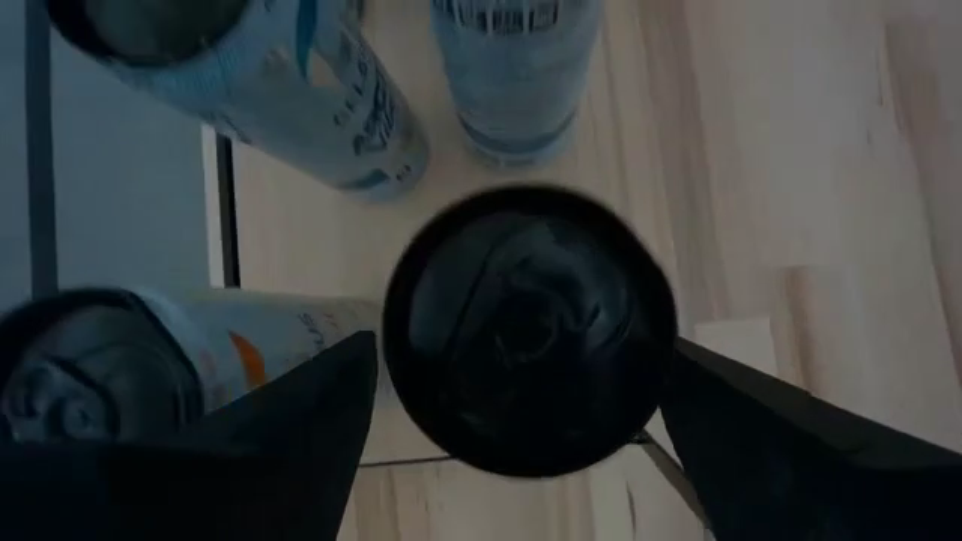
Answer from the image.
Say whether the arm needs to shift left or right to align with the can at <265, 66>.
Looks like left.
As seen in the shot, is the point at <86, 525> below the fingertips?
Yes.
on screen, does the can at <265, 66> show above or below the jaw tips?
In the frame, the can at <265, 66> is above the jaw tips.
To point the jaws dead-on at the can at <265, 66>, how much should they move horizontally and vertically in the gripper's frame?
It's 63 mm left and 63 mm up.
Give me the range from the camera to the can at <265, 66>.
117 mm from the camera.
